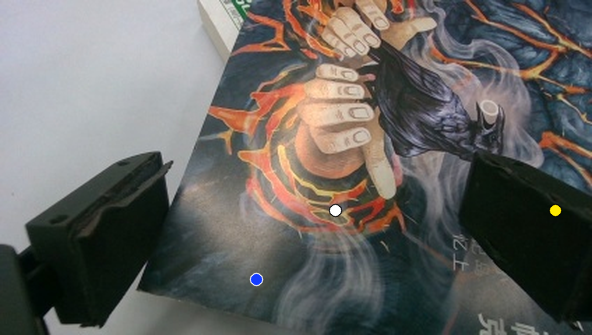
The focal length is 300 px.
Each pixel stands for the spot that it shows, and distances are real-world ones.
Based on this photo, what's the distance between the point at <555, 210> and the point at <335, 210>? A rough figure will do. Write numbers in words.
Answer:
fifty millimetres
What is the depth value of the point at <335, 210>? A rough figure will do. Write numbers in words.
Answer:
eighty-nine millimetres
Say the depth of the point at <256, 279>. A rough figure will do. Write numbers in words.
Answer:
seventy-seven millimetres
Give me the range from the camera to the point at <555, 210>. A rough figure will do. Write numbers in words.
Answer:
sixty-two millimetres
